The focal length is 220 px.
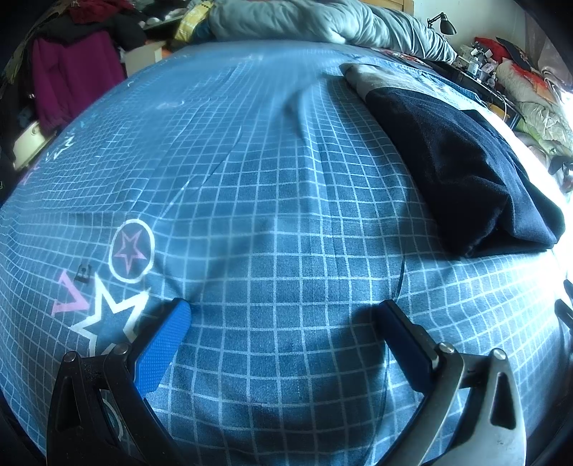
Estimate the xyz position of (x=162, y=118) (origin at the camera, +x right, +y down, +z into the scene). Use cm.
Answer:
(-15.3, -15.3, 22.0)

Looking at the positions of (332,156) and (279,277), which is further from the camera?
(332,156)

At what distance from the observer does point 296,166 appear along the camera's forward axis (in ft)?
0.523

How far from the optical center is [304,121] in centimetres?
19.9

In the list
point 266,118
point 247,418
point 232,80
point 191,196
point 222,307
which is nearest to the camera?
point 247,418

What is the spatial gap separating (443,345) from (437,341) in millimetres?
50

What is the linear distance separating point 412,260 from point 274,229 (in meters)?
0.090

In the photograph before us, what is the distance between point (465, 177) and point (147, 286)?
0.224m

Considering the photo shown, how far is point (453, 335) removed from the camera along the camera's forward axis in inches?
3.81

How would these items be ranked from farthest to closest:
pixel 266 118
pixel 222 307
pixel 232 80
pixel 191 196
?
1. pixel 232 80
2. pixel 266 118
3. pixel 191 196
4. pixel 222 307

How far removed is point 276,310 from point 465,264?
5.47 inches

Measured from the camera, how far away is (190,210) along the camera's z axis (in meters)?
0.140

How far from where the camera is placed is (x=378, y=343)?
99 mm

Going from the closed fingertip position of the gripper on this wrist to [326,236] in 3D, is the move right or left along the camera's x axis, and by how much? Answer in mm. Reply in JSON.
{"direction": "right", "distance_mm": 26}

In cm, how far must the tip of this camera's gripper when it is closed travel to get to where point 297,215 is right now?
5.0

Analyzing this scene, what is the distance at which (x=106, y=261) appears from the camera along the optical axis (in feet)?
0.383

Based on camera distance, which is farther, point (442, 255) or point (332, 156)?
point (332, 156)

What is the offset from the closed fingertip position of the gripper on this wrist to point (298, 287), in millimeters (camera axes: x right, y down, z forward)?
(8, -9, -15)

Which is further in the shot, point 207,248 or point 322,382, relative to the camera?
point 207,248

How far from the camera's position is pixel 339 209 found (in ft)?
0.463

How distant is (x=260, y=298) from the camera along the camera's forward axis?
4.42 inches

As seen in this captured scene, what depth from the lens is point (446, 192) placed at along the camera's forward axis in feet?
0.404

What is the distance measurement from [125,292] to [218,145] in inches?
5.59

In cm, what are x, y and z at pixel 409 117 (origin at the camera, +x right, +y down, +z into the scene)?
(11.8, -11.3, 15.9)

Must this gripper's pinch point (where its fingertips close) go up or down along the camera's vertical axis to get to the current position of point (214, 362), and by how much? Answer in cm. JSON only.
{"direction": "down", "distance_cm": 2.7}

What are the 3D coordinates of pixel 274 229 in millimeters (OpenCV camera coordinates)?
(-5, -5, 132)

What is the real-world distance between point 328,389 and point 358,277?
2.48 inches
